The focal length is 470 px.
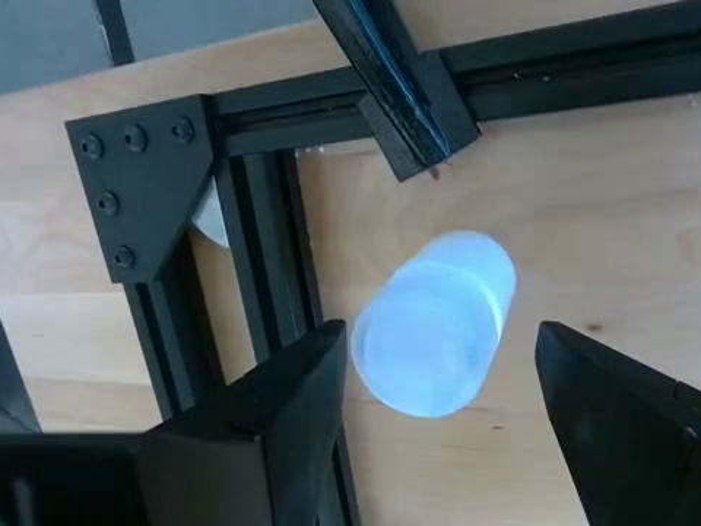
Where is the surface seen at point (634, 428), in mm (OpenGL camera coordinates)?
(42, -25, -66)

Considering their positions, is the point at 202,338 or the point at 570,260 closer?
the point at 570,260

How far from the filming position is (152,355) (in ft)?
0.66

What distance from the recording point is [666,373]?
139mm

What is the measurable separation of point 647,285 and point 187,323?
0.561 ft

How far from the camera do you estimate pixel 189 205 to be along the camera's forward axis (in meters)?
0.17

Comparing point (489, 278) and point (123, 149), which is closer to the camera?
point (489, 278)

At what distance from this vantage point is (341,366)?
0.10 meters

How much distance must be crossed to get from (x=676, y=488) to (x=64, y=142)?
0.25 meters

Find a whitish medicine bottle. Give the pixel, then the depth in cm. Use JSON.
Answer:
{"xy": [430, 336], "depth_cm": 10.6}

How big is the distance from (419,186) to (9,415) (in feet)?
6.29

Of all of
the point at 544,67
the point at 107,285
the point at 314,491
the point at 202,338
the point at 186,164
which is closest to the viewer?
the point at 314,491

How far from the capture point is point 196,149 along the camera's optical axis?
0.16m

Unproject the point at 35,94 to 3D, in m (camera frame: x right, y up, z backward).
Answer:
(-0.136, 0.073, -0.219)

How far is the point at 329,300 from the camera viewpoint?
0.18 m

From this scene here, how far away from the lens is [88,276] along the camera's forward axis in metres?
0.23

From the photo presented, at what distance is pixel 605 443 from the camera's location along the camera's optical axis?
0.07 m

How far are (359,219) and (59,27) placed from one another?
4.918 feet
